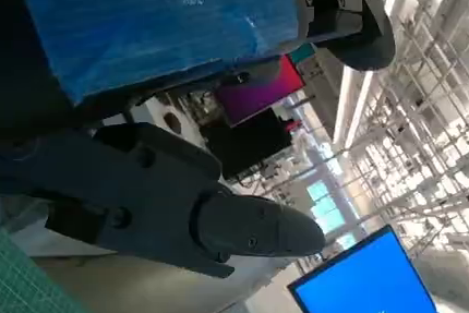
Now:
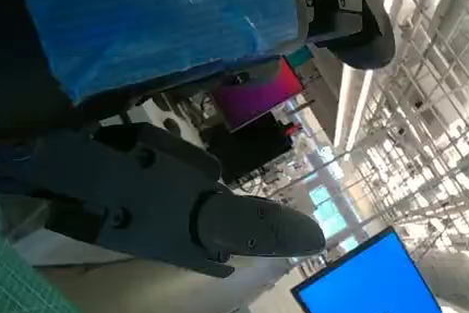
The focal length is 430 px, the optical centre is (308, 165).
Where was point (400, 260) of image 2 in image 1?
[398, 258]
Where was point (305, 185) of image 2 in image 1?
[304, 181]
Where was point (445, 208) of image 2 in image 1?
[443, 207]
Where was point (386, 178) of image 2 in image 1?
[385, 175]
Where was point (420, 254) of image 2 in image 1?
[417, 252]
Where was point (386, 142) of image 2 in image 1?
[386, 139]
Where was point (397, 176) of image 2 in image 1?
[396, 173]
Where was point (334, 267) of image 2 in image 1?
[331, 264]
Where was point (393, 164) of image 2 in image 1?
[392, 161]
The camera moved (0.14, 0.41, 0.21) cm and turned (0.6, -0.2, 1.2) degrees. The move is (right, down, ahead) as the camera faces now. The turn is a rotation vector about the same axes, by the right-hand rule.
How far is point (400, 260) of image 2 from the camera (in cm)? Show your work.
In image 1: (398, 258)
Lens distortion: small
With the camera's turn undone = (398, 258) rotated by (-0.6, 0.2, -1.2) degrees = (402, 261)
Shift in x = 402 - 400 = 2 px, too small to triangulate
Depth ~ 116.7 cm
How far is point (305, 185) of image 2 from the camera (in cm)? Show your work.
In image 1: (304, 181)
Lens distortion: small
With the camera's turn undone = (304, 181) rotated by (-0.6, 0.2, -1.2) degrees = (306, 186)
Shift in x = 306 - 305 = 1 px, too small to triangulate
Depth ~ 525.7 cm
